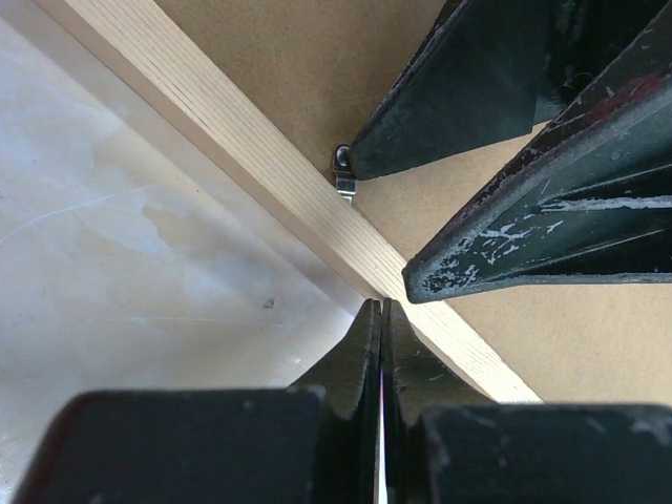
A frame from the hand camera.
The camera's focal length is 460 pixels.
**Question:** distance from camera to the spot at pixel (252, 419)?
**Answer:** 1.3 inches.

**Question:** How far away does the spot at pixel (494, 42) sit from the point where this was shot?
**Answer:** 4.8 inches.

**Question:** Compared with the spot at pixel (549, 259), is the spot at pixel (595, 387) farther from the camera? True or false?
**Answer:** True.

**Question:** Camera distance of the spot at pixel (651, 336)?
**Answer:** 10.0 inches.

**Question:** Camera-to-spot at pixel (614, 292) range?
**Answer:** 9.1 inches.

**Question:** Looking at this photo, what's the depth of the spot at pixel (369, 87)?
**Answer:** 5.7 inches.

